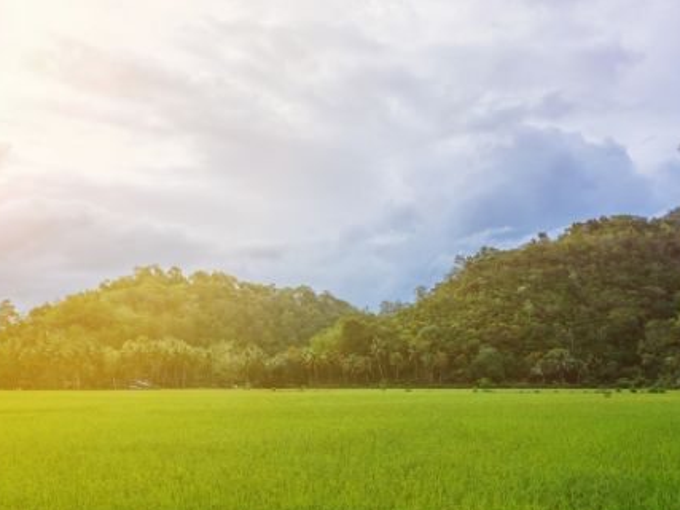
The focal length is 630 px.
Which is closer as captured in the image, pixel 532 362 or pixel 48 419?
pixel 48 419

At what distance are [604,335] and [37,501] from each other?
61.4m

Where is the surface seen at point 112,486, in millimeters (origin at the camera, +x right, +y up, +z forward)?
(-3080, -3186, 8559)

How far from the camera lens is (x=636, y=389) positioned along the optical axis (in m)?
44.4

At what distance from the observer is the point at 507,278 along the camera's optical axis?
75.9 meters

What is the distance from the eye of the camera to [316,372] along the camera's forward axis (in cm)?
7333

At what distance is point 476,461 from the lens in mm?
9863

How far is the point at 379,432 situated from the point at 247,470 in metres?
5.93

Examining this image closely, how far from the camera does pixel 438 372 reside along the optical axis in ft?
219

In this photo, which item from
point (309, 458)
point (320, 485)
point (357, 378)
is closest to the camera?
point (320, 485)

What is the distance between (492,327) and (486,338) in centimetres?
149

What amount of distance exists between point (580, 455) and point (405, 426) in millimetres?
6953

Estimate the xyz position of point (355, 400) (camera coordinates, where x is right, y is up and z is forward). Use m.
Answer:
(0.92, -7.97, 33.41)

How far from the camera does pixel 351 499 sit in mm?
7155

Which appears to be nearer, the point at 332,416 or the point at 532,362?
the point at 332,416

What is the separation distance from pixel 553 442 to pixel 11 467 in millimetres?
9912

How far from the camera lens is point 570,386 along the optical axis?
5716cm

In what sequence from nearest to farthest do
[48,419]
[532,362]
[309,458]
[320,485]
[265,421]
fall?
[320,485] < [309,458] < [265,421] < [48,419] < [532,362]

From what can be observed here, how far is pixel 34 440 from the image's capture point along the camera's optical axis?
1518 centimetres

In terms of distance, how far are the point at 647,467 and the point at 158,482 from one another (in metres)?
7.14

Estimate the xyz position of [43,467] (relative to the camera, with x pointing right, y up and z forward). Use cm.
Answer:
(-492, -360, 1064)

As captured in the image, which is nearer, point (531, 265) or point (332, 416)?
point (332, 416)

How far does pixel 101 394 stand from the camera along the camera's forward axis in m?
53.6
